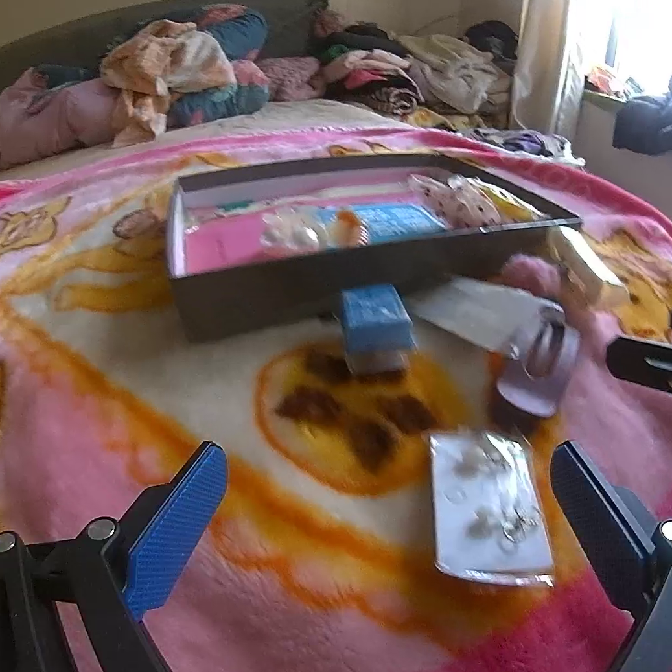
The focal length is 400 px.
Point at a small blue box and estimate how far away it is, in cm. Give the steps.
Position in the image: (374, 318)
Endpoints: (342, 325), (408, 315)
Size in pixels = √((408 − 342)² + (325 − 315)²) = 67 px
Actual size ≈ 3.1 cm
Distance from the camera = focal length × actual size ÷ size in pixels = 400 × 3.1 ÷ 67 = 18.5 cm
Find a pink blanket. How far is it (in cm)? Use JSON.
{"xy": [64, 332], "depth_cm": 18.8}
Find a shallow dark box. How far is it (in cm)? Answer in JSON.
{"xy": [219, 303], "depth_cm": 19.0}
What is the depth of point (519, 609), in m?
0.107
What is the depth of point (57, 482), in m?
0.115
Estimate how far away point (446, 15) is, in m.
1.879
